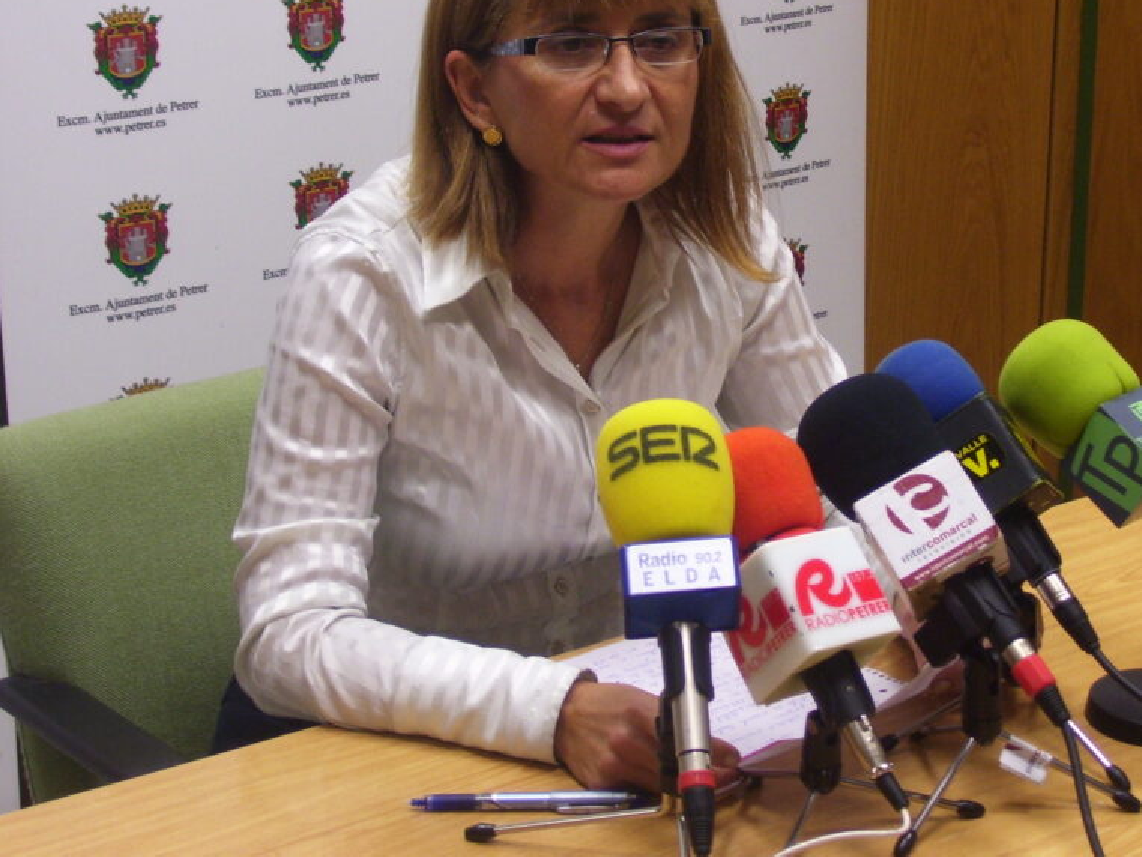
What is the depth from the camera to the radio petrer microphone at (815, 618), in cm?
175.4
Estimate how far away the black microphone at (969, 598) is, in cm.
175.7
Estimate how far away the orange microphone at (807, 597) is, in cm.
175.4
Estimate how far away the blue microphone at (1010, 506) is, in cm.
184.6
